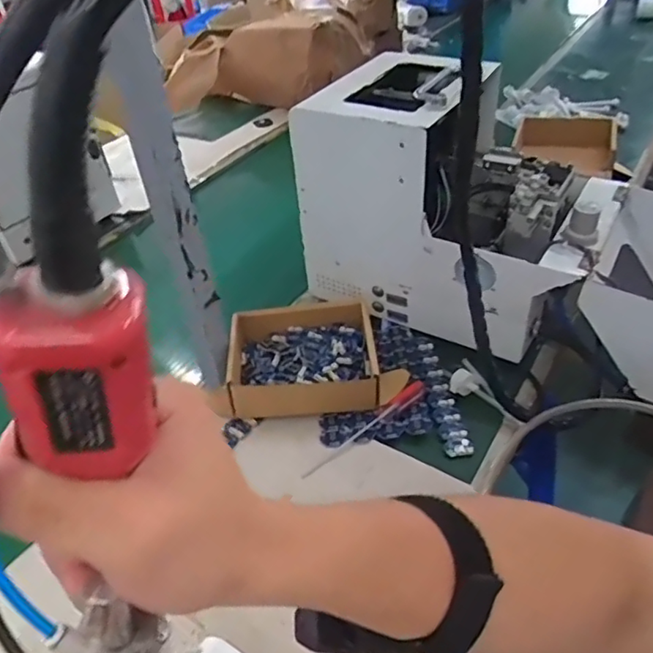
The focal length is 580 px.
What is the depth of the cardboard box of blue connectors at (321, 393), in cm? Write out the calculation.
Opposite edges: (209, 393), (409, 374)
Physical size ≈ 24.0 cm
Size in pixels = √((409 − 209)² + (393 − 374)²) = 201 px
Distance = focal length × physical size ÷ size in pixels = 580 × 24.0 ÷ 201 = 69.3 cm
